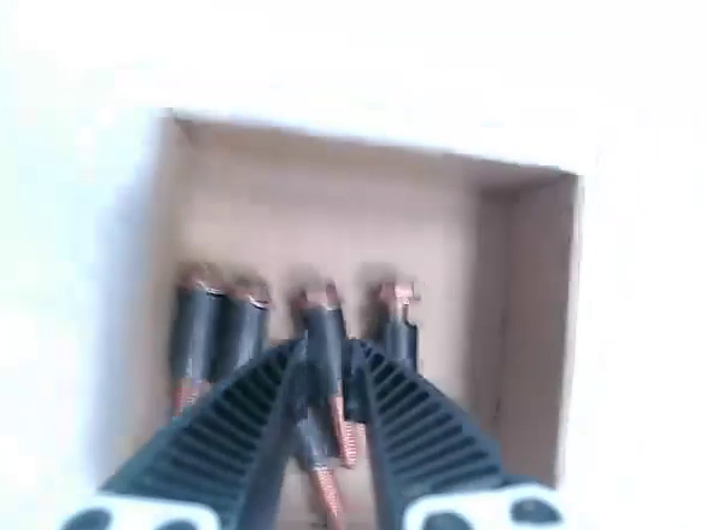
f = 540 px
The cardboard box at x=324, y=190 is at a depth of 22 cm.
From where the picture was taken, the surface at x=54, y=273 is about 22 cm away.
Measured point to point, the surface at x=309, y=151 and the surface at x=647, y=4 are 17 cm apart.
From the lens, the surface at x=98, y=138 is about 22 cm away.
